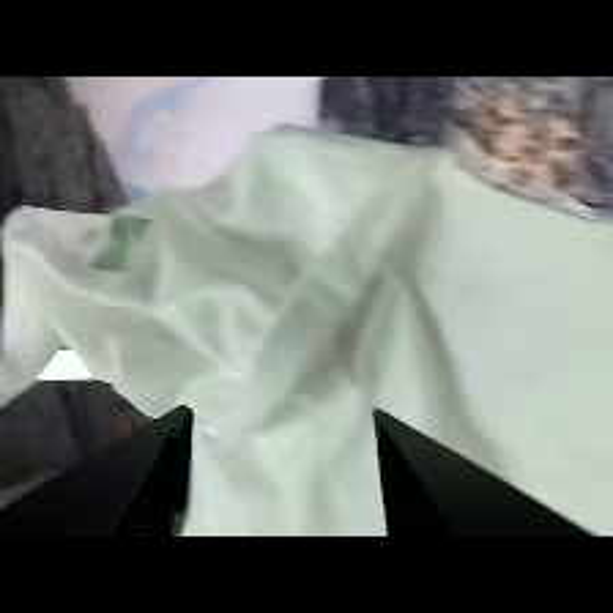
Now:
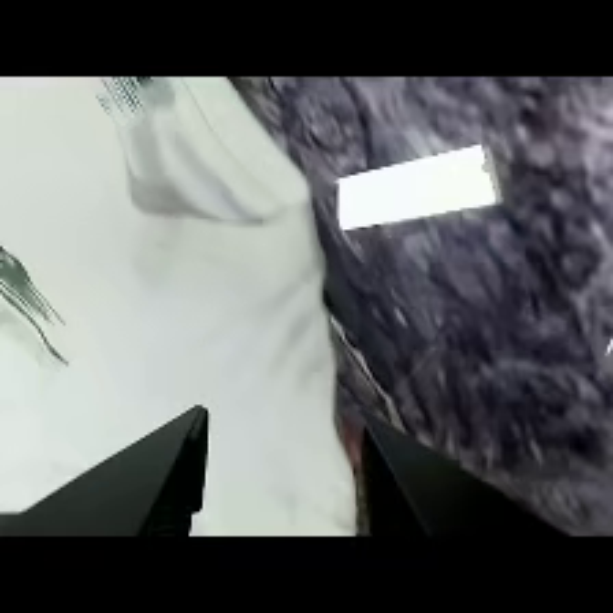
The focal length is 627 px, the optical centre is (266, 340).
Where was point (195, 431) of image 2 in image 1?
on the gripper
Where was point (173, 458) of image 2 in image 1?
on the gripper
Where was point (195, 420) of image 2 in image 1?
on the gripper
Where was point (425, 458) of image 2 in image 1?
on the gripper
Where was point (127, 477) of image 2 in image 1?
on the gripper
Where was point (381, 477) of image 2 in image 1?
on the gripper
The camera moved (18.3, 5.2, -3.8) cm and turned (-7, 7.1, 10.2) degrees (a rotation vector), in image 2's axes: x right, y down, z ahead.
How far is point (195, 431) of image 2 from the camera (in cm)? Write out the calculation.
Match in image 1: it moves with the camera, so can't triangulate
Depth ≈ 15.0 cm
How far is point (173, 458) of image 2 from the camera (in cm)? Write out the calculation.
Match in image 1: it moves with the camera, so can't triangulate
Depth ≈ 13.2 cm
